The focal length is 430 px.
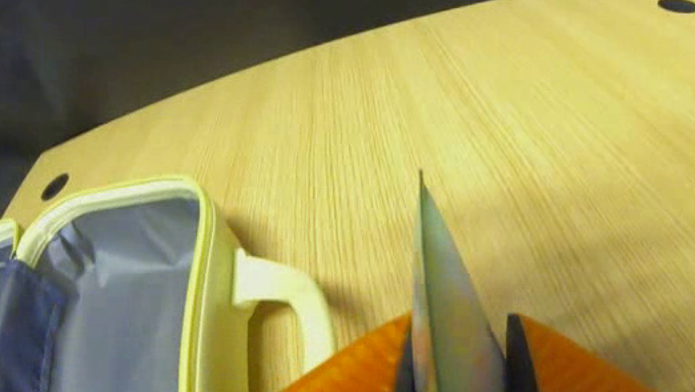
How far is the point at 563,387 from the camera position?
93 millimetres

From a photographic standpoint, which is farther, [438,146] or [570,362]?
[438,146]

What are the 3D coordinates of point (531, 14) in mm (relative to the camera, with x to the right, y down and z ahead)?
(201, -234, 407)

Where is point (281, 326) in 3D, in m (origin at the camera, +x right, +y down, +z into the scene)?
(-0.042, 0.085, 0.238)

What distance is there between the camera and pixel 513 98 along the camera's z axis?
0.315 meters

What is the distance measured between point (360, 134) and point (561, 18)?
0.276m

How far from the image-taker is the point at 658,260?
0.178m

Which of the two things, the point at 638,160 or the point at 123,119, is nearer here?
the point at 638,160

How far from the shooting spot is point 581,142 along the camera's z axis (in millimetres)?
257

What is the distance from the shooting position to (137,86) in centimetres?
52.0

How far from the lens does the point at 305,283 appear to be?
205 millimetres

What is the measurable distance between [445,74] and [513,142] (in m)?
0.126

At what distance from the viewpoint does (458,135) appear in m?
0.304

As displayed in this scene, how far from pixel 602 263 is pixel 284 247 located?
19.6 centimetres

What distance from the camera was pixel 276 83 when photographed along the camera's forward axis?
0.458m

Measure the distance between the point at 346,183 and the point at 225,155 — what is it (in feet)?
0.471

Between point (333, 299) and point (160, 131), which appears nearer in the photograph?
point (333, 299)
